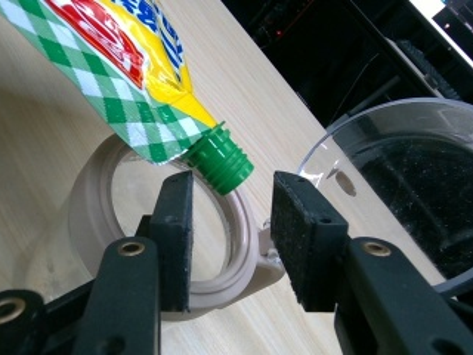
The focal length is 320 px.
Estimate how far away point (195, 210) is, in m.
0.265
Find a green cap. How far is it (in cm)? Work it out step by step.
Pixel: (215, 156)
Edge pixels: (199, 139), (242, 181)
Apparent span = √((242 - 199)² + (181 - 139)²) = 60 px
Physical span ≈ 2.0 cm
Distance from the camera = focal length · physical span / apparent span = 320 · 2.0 / 60 = 10.7 cm
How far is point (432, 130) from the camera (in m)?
0.125
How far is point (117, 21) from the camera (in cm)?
11.9
